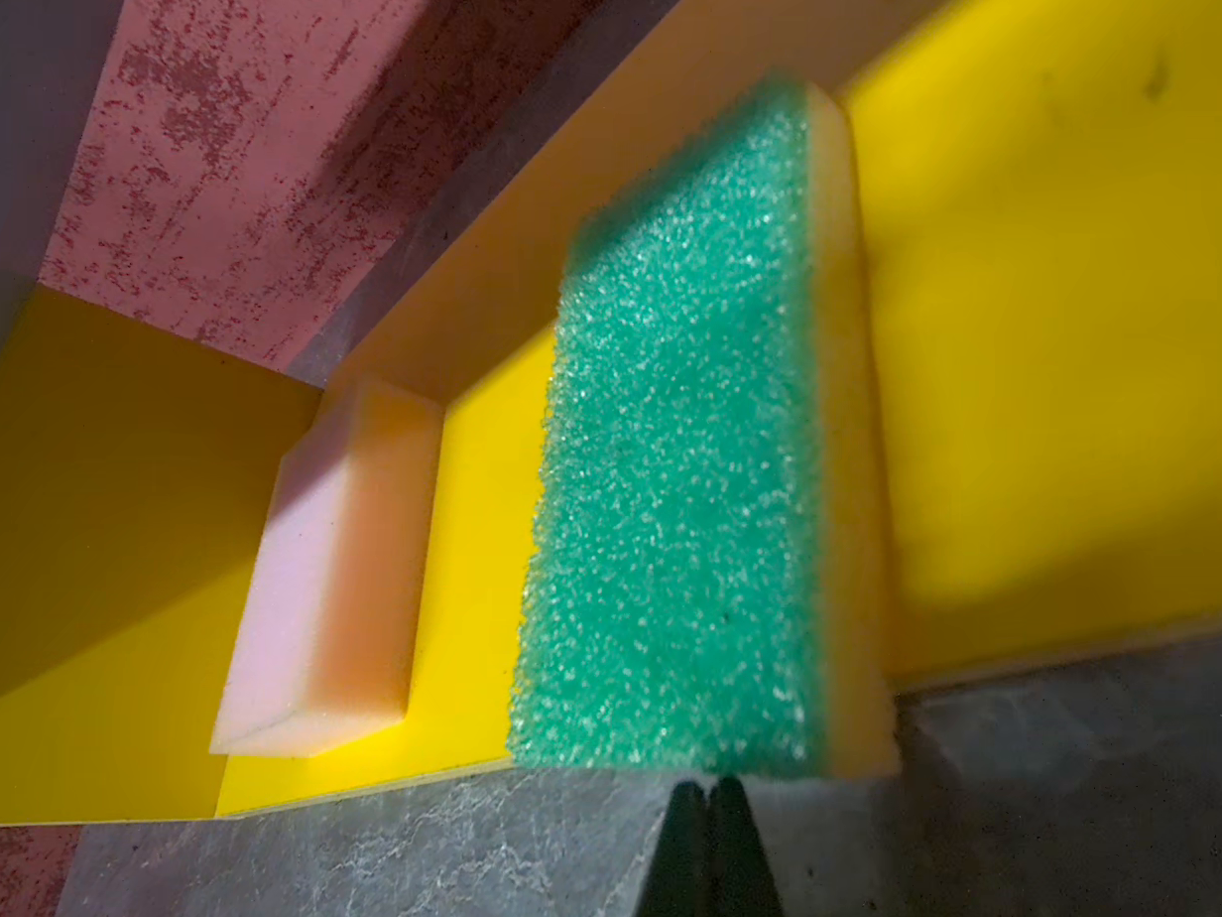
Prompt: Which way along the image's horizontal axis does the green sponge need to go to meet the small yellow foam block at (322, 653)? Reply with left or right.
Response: left

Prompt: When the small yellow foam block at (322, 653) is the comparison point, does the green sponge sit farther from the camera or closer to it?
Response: closer

